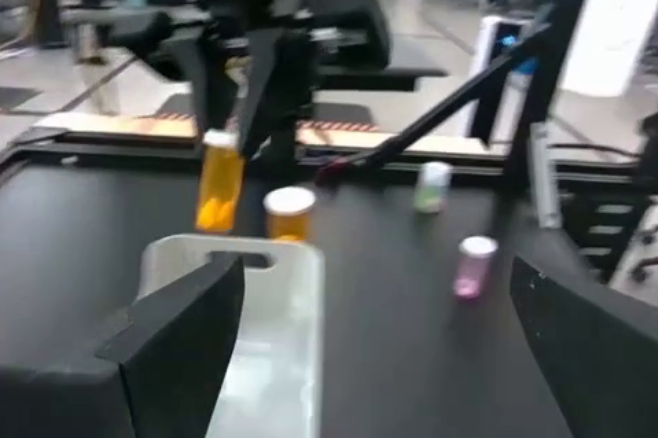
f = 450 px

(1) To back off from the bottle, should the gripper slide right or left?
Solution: right
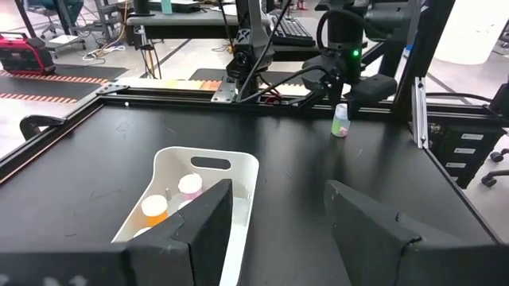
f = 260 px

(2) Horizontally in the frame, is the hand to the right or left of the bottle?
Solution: left
